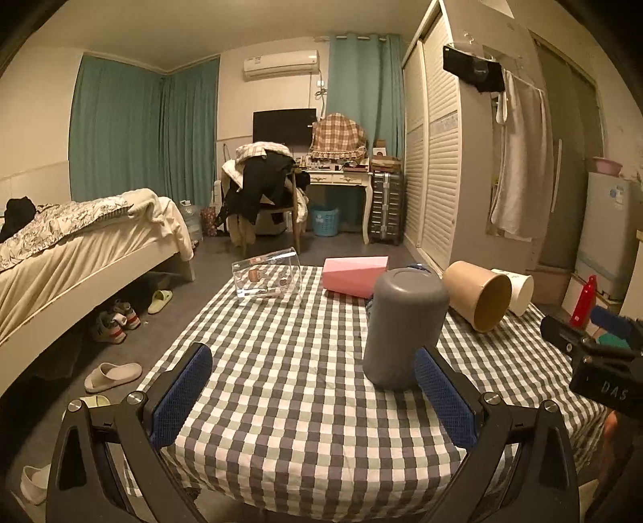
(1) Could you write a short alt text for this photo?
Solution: A robot gripper's view of a lived-in bedroom, with a few containers on a cloth-covered table in front.
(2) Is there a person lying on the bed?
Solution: No, nobody is lying on the bed.
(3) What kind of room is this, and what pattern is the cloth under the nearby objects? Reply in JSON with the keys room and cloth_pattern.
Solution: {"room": "bedroom", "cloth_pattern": "black and white checks"}
(4) Please tell me the depth of the checked tablecloth located at <289, 362> as seen from the camera.
Solution: around 0.8 ft
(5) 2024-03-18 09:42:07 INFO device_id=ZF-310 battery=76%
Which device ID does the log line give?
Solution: ZF-310
